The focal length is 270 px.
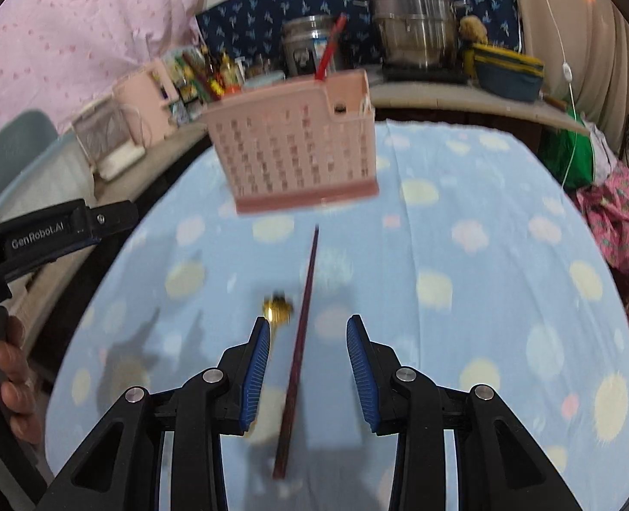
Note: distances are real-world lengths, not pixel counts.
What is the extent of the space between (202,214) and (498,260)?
36.7 cm

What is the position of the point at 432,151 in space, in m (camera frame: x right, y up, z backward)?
(0.186, 0.164, -0.370)

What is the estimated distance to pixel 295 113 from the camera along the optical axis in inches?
9.47

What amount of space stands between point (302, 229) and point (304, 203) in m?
0.041

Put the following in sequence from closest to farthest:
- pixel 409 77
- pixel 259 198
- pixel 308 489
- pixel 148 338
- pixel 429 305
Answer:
pixel 308 489 → pixel 429 305 → pixel 148 338 → pixel 259 198 → pixel 409 77

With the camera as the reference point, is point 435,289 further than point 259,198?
No

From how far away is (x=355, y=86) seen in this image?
0.269 m

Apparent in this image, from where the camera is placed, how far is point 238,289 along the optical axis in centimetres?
25.1

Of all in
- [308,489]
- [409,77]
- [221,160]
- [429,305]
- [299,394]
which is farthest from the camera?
[409,77]

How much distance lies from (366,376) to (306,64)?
3.110 feet

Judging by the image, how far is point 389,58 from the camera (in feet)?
2.152

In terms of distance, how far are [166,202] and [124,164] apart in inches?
11.28

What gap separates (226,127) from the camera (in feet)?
0.826

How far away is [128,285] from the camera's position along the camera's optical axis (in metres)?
0.286

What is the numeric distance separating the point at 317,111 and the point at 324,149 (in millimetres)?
45

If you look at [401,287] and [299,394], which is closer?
[299,394]

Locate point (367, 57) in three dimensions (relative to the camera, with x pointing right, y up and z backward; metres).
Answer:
(0.242, 0.874, -0.925)

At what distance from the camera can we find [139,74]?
0.494 m

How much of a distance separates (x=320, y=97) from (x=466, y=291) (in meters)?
0.223

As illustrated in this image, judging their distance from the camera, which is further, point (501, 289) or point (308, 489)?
point (501, 289)

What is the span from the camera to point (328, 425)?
15.5 cm

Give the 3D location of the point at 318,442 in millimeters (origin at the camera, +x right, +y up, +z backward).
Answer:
(3, -125, -148)

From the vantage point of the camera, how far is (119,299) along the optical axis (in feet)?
0.892
